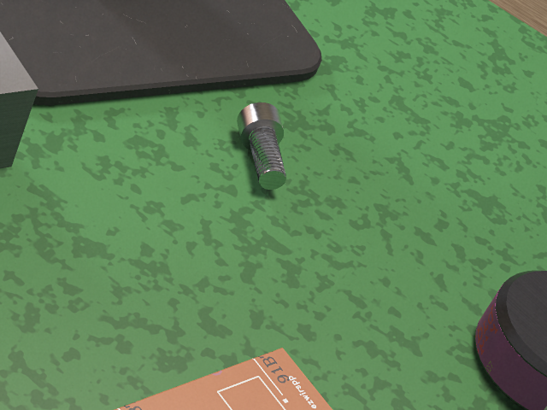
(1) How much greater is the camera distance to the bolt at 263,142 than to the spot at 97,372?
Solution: ~13.8 centimeters
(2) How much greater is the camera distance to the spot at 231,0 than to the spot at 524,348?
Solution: ~17.3 centimeters
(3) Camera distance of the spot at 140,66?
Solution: ~96.0 centimeters
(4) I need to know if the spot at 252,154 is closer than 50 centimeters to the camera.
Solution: no
